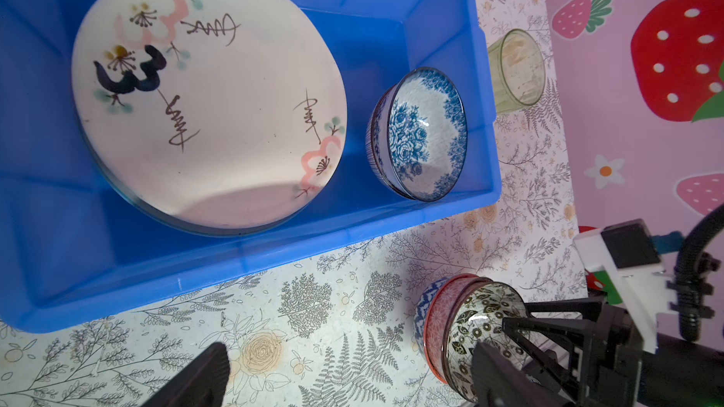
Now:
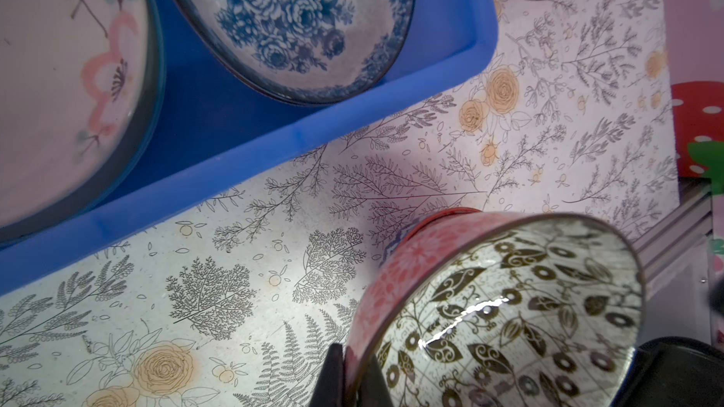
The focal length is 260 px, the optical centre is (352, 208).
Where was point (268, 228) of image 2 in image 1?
[349, 263]
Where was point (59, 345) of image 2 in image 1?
[205, 315]
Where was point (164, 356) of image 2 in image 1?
[264, 342]
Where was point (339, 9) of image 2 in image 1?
[421, 153]
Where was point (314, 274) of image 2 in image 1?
[369, 301]
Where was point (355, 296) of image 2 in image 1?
[390, 324]
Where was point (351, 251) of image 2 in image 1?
[393, 290]
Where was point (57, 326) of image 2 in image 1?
[210, 301]
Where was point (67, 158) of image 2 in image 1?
[288, 197]
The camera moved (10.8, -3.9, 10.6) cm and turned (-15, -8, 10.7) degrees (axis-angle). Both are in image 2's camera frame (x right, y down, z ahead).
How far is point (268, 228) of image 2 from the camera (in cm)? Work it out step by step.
Match in image 1: (349, 263)
Lens distortion: small
With the camera's turn undone = (349, 263) rotated by (15, 8, -10.7) degrees = (389, 191)
Disparity in x = 389 - 268 = 121 px
Pixels from centre = 389 - 352 = 37 px
Depth = (focal length * move right - pixels from centre * move ahead) / disparity = (260 * 10.8 - 37 * 10.6) / 121 = (2808 - 392.2) / 121 = 2415.8 / 121 = 20.0 cm
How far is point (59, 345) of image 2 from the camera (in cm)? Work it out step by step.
Match in image 1: (205, 315)
Lens distortion: small, but non-square pixels can throw off triangulation
Depth by eye ~ 17.3 cm
